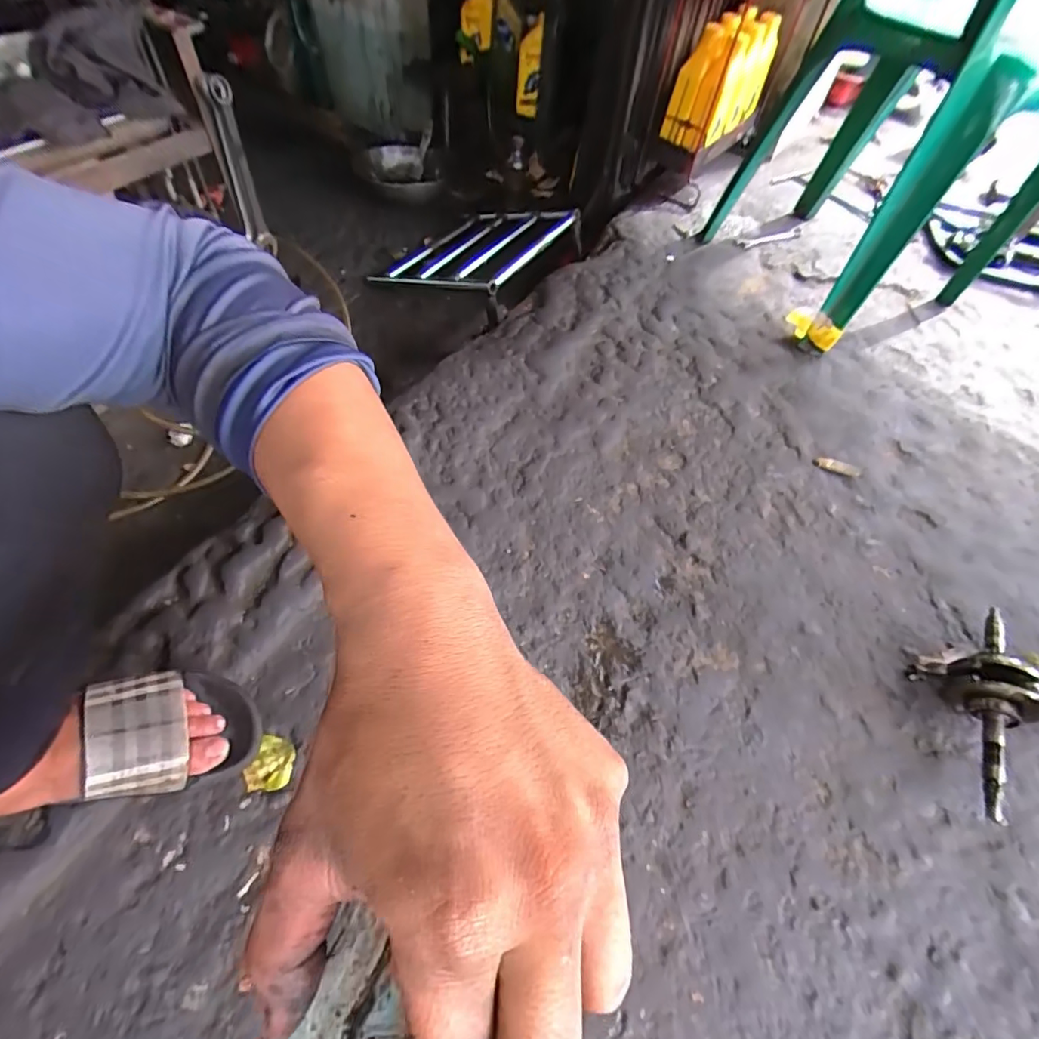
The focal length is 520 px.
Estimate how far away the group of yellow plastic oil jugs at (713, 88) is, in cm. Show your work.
Endpoints: (747, 5), (694, 153)
Real size: about 39.0 cm
Size in the image = sqrt((747 - 694)^2 + (153 - 5)^2) = 157 px
Distance from the camera = focal length * real size / size in the image = 520 * 39.0 / 157 = 129.2 cm
